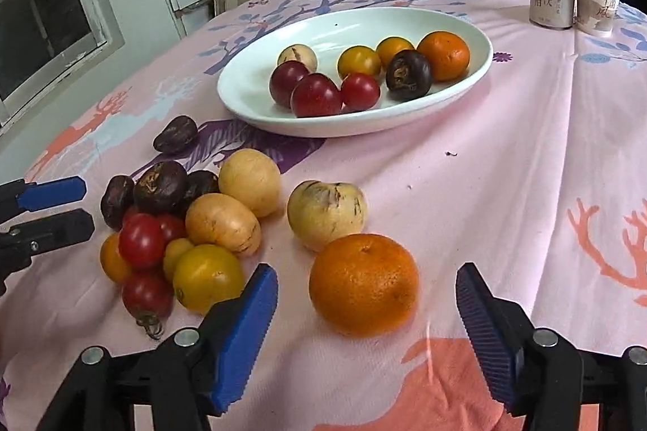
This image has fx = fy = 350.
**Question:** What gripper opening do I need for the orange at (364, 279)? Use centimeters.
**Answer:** Approximately 4.5cm.

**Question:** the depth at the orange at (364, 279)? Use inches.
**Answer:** Approximately 5.2in.

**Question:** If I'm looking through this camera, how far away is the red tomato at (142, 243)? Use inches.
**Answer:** Approximately 6.0in.

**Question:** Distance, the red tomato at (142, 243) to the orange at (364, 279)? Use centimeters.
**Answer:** Approximately 11.9cm.

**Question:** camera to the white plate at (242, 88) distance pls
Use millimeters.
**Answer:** Approximately 312mm.

